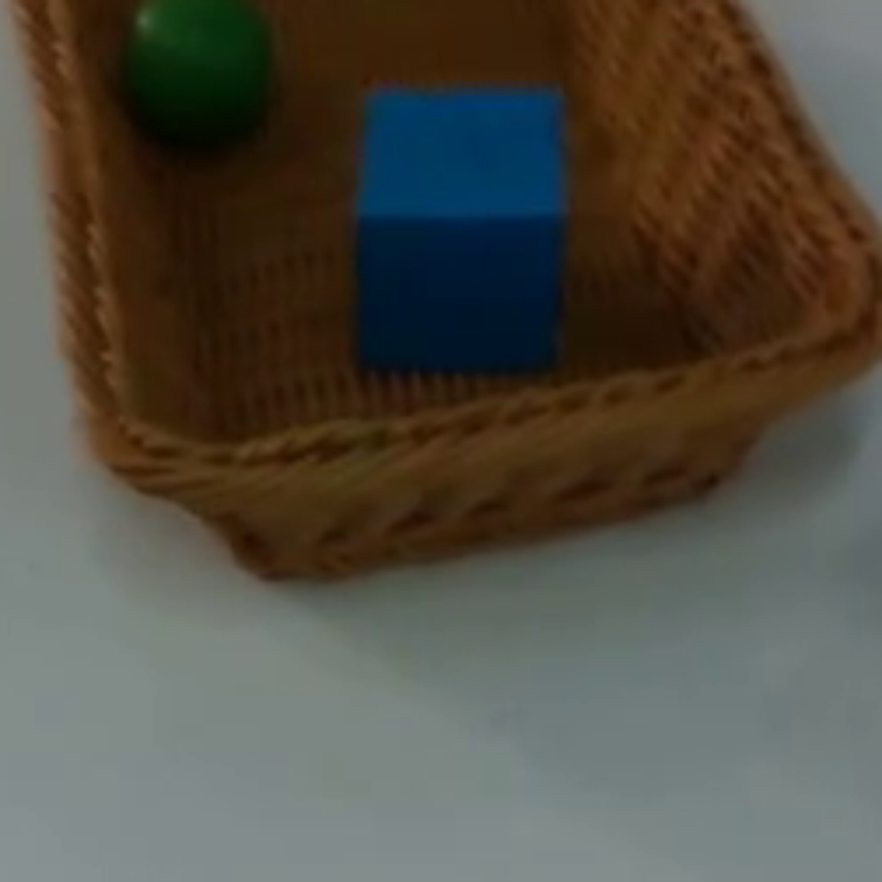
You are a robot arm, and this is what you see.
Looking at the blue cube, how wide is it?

4.9 centimetres.

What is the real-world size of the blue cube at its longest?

7.1 centimetres.

